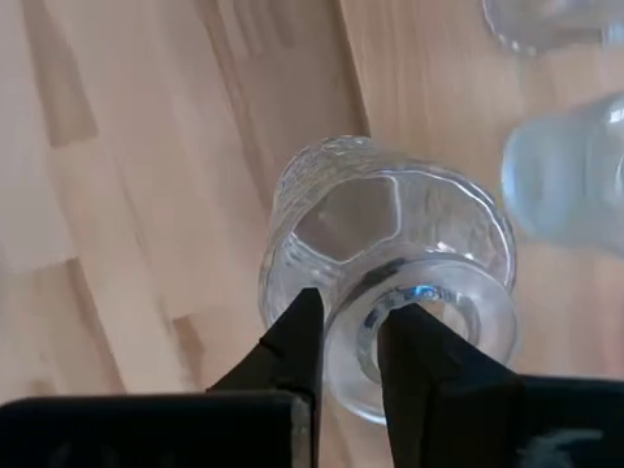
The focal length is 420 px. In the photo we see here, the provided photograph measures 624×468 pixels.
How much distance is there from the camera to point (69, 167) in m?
0.26

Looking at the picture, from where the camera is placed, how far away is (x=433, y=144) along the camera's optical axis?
23.1 centimetres

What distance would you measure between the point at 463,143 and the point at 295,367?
200 millimetres

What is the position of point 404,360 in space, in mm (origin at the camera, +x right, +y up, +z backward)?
(16, -22, -75)

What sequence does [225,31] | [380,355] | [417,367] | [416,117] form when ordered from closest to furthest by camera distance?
[417,367], [380,355], [416,117], [225,31]

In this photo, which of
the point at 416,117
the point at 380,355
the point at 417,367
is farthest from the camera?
the point at 416,117

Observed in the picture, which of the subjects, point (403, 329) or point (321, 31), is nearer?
point (403, 329)

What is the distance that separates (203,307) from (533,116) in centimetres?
22.8

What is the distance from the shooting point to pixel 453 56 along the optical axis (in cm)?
22.7

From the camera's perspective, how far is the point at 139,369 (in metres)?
0.28

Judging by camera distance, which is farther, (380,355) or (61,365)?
(61,365)

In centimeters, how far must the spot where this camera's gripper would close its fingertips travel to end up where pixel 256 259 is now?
17.2

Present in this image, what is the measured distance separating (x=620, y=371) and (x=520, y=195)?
123mm

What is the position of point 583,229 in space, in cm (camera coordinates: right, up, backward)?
(15.4, 0.3, -24.0)

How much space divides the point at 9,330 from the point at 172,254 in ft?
0.39

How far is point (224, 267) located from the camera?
0.901 ft

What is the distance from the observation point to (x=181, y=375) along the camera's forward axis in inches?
11.02

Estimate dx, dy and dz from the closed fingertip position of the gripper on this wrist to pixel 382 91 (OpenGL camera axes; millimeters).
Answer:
(29, 95, -117)

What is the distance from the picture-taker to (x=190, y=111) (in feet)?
0.86

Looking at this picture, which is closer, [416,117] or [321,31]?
[416,117]

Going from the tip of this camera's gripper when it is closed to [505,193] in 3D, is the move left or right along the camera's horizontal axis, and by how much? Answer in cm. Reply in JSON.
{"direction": "right", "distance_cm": 9.9}

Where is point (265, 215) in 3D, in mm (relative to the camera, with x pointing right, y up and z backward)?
(-30, 12, -273)

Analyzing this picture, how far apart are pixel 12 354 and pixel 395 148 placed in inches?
10.86

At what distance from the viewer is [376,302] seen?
0.10 meters

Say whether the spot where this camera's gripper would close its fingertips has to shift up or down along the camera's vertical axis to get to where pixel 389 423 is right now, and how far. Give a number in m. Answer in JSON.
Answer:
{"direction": "down", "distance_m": 0.019}

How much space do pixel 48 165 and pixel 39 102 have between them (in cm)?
3.9

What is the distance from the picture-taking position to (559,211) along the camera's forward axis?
0.783ft
